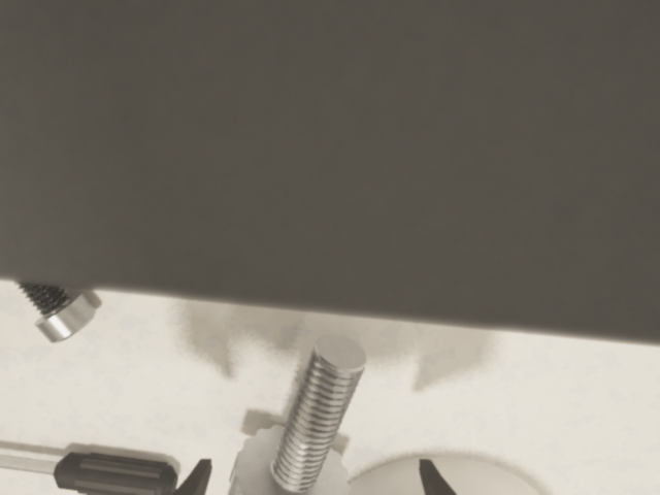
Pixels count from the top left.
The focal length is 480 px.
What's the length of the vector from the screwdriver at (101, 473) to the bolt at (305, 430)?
around 88 mm
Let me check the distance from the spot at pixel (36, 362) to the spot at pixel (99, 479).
around 48 mm
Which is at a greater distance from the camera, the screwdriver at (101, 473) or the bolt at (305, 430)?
the screwdriver
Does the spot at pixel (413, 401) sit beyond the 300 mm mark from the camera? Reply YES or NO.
NO
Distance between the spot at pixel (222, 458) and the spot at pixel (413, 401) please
around 76 mm
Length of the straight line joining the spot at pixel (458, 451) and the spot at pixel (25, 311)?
around 156 mm
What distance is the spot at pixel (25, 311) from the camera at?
around 158 mm
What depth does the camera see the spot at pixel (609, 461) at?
around 169 mm
